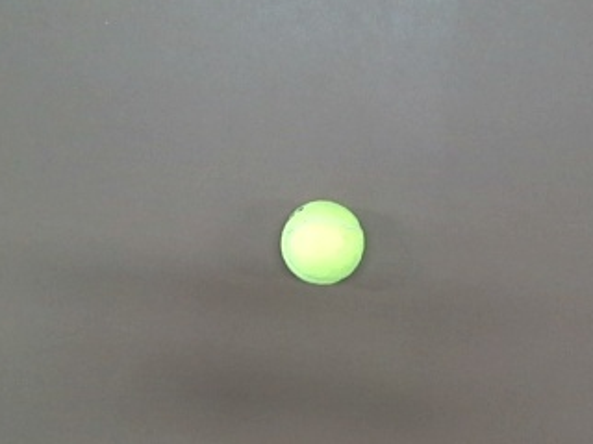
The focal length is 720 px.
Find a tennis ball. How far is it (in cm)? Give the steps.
Location: (321, 235)
Edges: (323, 200), (323, 283)
Apparent size = 283 - 200 = 83 px
Actual size ≈ 6.5 cm
Depth = focal length * actual size / apparent size = 720 * 6.5 / 83 = 56.4 cm
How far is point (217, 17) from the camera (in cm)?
54.4
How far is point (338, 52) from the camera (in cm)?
55.4
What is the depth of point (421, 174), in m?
0.58
